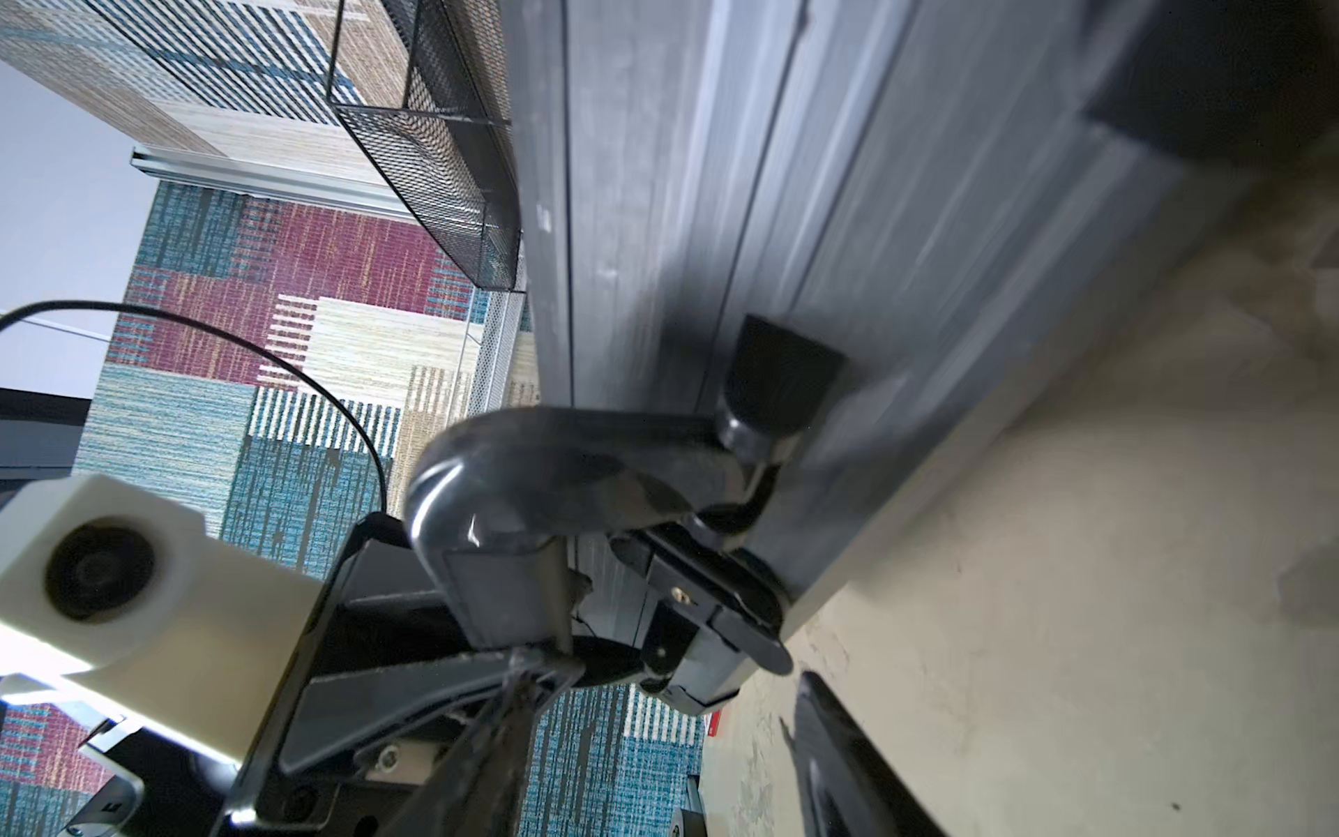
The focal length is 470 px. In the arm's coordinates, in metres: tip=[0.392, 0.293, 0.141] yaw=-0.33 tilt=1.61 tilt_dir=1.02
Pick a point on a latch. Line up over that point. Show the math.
Latch: pixel (707, 605)
Spot straight below the gripper: (1256, 779)
Gap right in the picture ≈ 0.000 m
Gap up in the picture ≈ 0.028 m
Picture right, in the arm's axes = (cos(yaw), sin(yaw)) = (cos(-0.33), sin(-0.33)) = (0.946, -0.324)
Picture up, in the arm's axes = (-sin(yaw), cos(yaw)) = (0.324, 0.946)
Move = gap right × picture right + gap up × picture up = 0.000 × (0.946, -0.324) + 0.028 × (0.324, 0.946) = (0.009, 0.026) m
Target = tip + move = (0.392, 0.293) + (0.009, 0.026) = (0.401, 0.319) m
Length of the move = √(0.009² + 0.026²) = 0.028 m
Lined up to begin with (within 0.02 m)? 0.028 ≥ 0.02, so no
